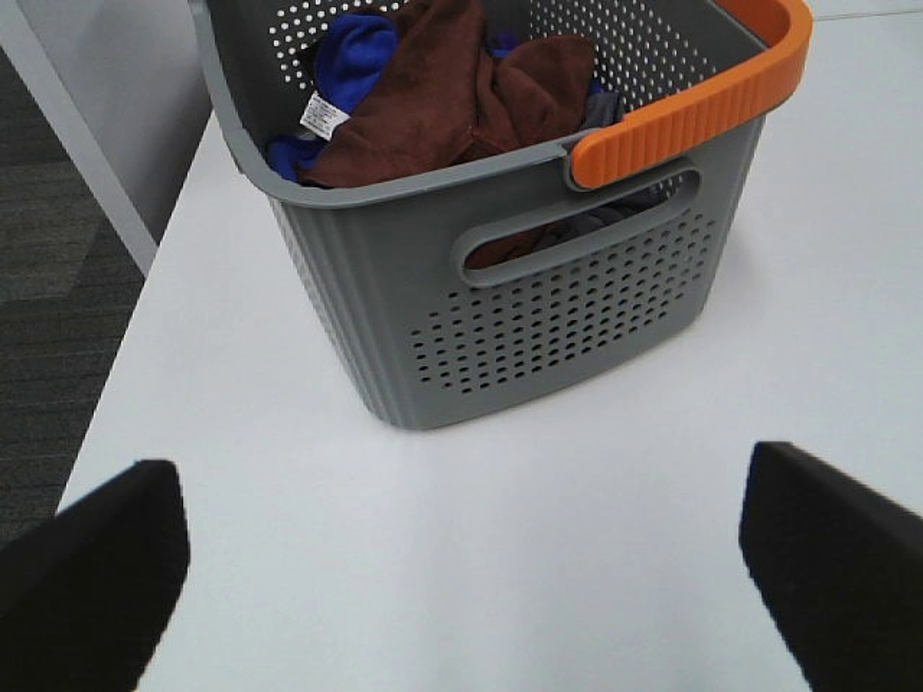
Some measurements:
Input: To line the gripper up with the grey basket near <534, 309> along the image's horizontal axis, should it move left or right?
Output: right
Input: What 3D move in camera directions (left/right, up/down, forward/back) takes the dark reddish-brown towel near <462, 94> to the position of the grey basket near <534, 309>? (Unit: centimeters)
Output: right: 3.6 cm; down: 14.8 cm; back: 12.9 cm
